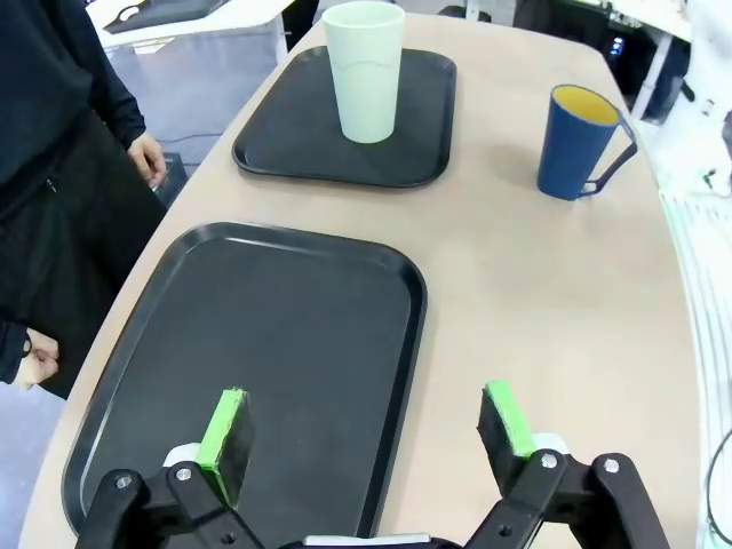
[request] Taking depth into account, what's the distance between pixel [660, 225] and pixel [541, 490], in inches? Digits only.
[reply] 19.0
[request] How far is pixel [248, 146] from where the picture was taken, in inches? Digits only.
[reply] 19.7
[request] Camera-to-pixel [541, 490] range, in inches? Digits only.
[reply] 3.2
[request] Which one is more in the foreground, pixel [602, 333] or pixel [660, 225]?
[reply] pixel [602, 333]
